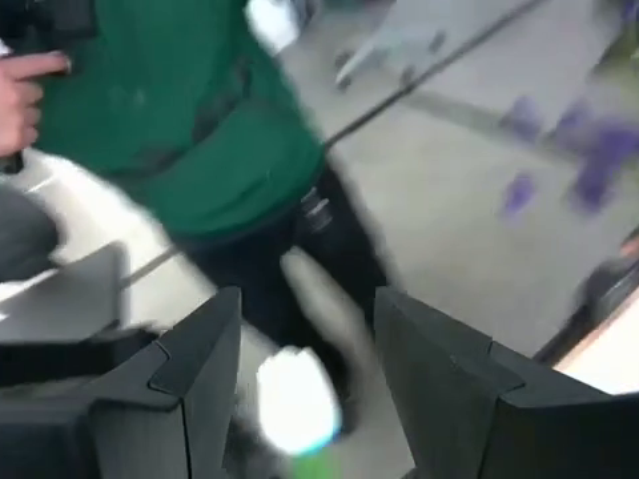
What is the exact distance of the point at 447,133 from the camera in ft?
7.05

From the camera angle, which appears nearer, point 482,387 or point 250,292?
point 482,387

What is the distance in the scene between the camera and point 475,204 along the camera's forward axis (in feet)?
5.86

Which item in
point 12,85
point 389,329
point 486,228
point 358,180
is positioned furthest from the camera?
point 358,180

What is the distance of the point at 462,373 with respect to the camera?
0.228ft

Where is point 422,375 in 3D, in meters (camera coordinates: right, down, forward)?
(0.019, 0.025, 0.083)

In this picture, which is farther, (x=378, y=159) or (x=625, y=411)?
(x=378, y=159)

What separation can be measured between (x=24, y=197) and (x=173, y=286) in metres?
0.91

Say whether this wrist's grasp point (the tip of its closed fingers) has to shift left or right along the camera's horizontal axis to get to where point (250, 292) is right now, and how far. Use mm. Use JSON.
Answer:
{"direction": "left", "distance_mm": 123}

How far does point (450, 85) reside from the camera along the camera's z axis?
242.1cm

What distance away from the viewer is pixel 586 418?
0.05 meters

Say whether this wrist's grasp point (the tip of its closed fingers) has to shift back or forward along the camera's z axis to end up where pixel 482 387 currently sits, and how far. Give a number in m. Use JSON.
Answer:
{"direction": "back", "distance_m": 0.045}

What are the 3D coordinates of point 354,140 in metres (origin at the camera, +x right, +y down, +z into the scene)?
(0.180, -0.528, 2.340)

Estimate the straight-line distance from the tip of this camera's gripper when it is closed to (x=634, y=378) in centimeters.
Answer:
48.2

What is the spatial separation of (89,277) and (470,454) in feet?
4.25

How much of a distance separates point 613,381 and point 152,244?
82.65 inches

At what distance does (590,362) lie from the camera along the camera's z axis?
479 millimetres

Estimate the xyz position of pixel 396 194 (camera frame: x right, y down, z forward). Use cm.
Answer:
(33.0, -19.7, 195.7)

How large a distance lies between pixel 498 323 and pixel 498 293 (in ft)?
0.39

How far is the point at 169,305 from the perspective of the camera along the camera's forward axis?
1.87m

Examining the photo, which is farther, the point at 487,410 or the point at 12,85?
the point at 12,85

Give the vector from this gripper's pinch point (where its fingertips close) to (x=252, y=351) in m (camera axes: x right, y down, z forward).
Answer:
(-0.246, 0.388, 1.446)

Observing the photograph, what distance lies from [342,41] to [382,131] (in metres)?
1.31

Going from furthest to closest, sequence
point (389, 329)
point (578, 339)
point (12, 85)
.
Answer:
1. point (578, 339)
2. point (12, 85)
3. point (389, 329)

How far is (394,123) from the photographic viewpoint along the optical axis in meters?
2.35

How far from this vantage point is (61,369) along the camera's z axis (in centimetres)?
36.2

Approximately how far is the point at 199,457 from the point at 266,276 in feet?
2.26
